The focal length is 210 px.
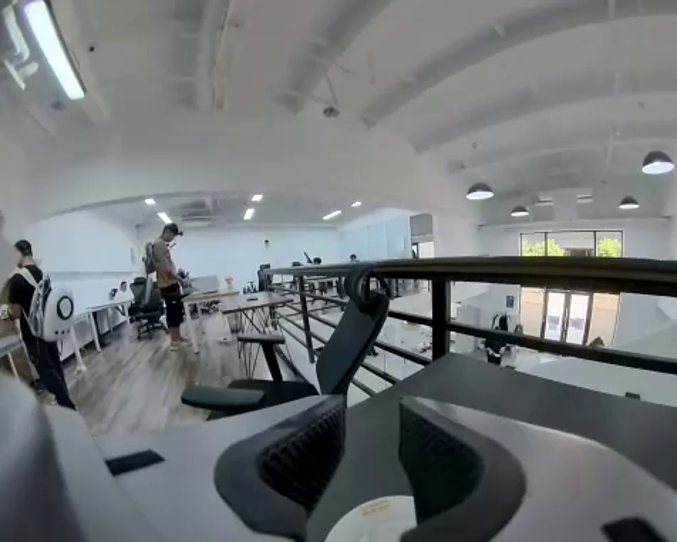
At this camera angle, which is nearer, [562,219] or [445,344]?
[445,344]

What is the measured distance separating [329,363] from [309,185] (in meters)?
3.420

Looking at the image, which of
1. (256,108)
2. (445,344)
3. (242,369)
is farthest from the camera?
(256,108)

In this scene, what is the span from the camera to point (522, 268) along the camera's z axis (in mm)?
412

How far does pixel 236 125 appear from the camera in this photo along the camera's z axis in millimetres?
3009

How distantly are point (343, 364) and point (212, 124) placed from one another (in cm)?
386.6

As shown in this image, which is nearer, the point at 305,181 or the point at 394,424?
the point at 394,424

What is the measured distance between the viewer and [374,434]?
282 mm

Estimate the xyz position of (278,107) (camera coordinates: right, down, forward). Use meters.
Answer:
(-1.092, -2.761, 3.254)

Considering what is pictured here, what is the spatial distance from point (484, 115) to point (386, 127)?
6.489 ft

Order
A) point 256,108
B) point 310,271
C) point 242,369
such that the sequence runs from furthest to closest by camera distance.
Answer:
1. point 256,108
2. point 242,369
3. point 310,271

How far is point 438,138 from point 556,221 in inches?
154.33

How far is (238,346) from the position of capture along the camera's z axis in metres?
2.692

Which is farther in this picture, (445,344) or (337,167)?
(337,167)

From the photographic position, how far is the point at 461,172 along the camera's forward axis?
5210 mm

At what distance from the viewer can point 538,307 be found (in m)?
5.330

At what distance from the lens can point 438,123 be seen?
3722mm

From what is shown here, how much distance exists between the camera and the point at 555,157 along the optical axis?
3.266m

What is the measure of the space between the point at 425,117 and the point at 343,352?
4.695m

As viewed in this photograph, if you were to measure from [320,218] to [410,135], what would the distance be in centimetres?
339.3

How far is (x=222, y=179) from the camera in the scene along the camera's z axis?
9.843 feet

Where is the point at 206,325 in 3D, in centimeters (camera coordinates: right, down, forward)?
(-271.9, 103.8, 409.4)

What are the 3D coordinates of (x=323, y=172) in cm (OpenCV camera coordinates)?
(-29.6, -175.9, 377.8)
